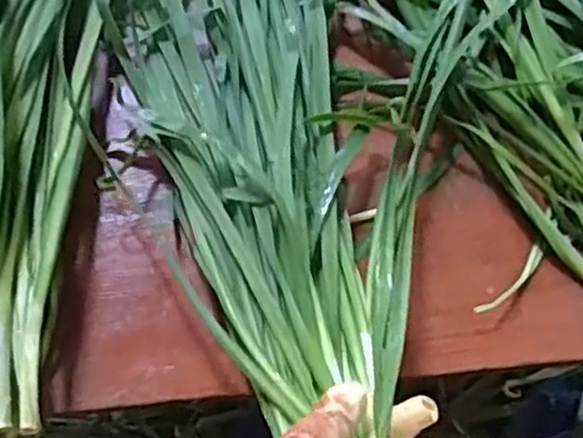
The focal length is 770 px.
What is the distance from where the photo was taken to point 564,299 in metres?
0.46

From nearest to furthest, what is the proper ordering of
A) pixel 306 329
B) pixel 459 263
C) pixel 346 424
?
pixel 346 424
pixel 306 329
pixel 459 263

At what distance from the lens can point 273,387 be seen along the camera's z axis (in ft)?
1.24

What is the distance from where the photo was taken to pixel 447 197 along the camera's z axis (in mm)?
482

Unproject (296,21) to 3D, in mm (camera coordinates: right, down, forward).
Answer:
(3, -127, 494)

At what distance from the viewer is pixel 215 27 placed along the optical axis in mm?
498

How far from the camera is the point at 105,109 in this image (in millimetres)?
489

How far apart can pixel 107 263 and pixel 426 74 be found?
0.738 ft

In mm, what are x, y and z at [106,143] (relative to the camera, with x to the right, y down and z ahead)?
(-115, -47, 477)

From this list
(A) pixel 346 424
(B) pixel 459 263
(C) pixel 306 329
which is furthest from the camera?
(B) pixel 459 263

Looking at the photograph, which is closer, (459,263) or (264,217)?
(264,217)

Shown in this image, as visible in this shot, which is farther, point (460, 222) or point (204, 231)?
point (460, 222)

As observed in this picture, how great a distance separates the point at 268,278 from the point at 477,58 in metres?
0.20

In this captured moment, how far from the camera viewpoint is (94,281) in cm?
45.7

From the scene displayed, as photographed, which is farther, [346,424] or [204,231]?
[204,231]

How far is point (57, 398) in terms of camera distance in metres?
0.43

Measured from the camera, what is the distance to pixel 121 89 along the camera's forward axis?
1.590 ft

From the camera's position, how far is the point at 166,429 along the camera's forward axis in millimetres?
650

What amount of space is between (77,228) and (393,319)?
198mm

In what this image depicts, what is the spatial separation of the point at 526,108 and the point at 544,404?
0.805 feet

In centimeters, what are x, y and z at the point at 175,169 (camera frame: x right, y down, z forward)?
(-6.7, -2.9, 44.6)

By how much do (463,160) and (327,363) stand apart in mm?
175

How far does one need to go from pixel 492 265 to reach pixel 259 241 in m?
0.15
